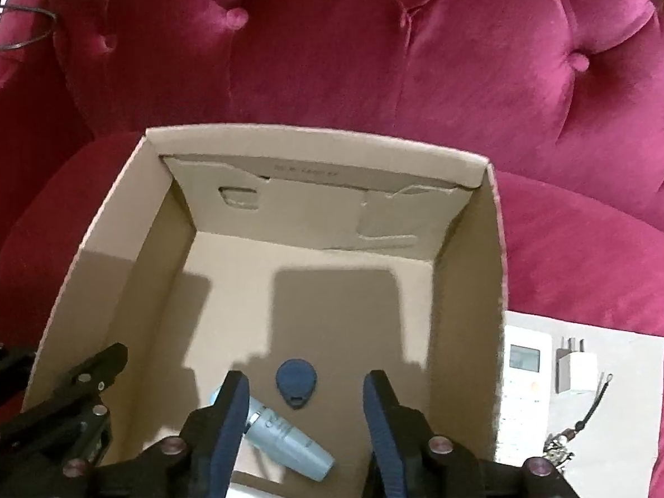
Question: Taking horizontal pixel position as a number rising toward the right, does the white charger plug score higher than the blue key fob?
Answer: yes

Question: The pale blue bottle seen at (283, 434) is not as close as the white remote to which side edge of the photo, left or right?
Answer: right

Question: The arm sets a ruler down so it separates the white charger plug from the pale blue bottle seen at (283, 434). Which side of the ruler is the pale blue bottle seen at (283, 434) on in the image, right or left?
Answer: left

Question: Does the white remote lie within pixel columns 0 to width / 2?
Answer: no

